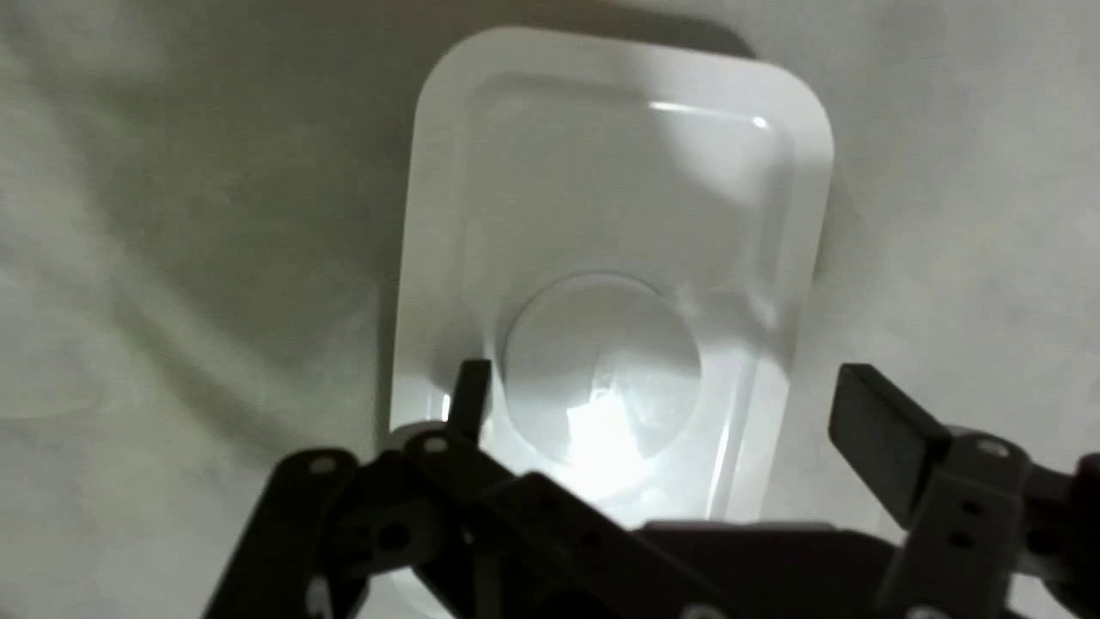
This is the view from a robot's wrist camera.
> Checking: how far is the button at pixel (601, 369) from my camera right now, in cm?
18.7 cm
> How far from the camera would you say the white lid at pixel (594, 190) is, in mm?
183 mm
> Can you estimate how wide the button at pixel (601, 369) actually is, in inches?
2.3 in
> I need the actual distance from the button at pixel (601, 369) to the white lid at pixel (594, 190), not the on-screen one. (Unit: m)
0.052 m
